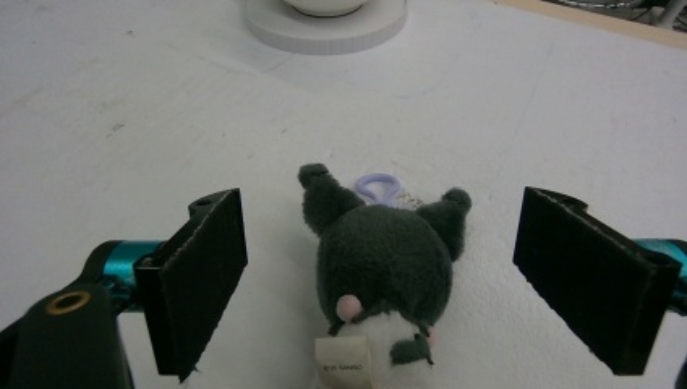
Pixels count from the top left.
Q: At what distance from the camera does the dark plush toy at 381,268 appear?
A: About 13.4 centimeters from the camera.
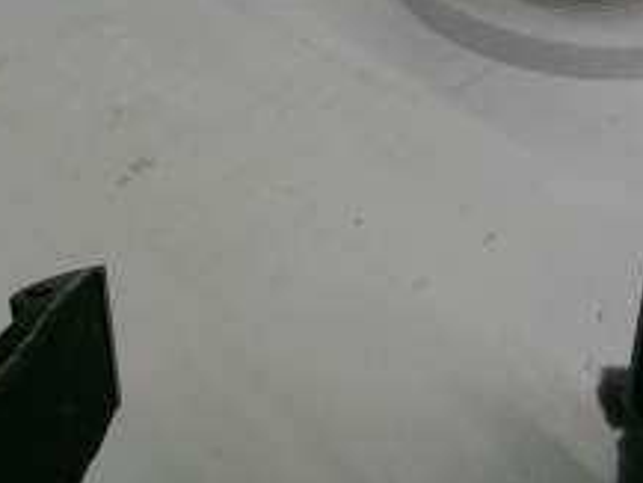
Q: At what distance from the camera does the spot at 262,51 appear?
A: About 28.1 centimeters from the camera.
